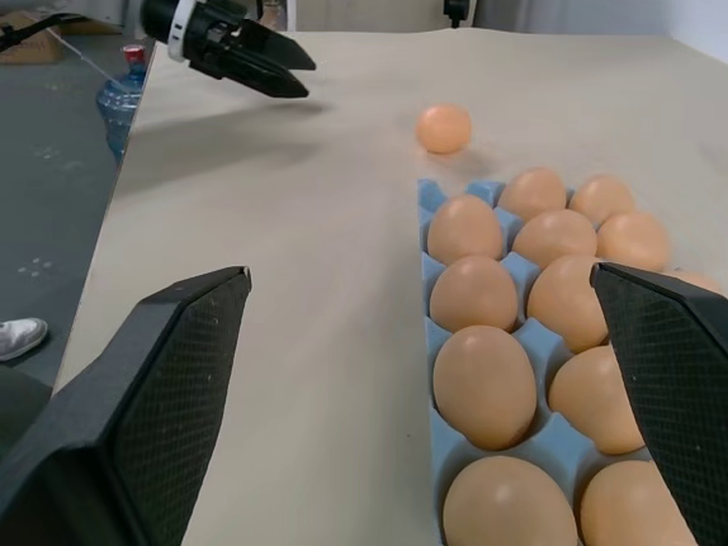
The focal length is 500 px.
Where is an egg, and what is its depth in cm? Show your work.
Location: (502, 501)
Edge pixels: (445, 501), (566, 501)
Size in pixels = 566 - 445 = 121 px
Real size ≈ 4.0 cm
Distance = focal length × real size / size in pixels = 500 × 4.0 / 121 = 16.5 cm
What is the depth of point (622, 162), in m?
0.464
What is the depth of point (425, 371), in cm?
25.0
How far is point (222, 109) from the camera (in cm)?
47.6
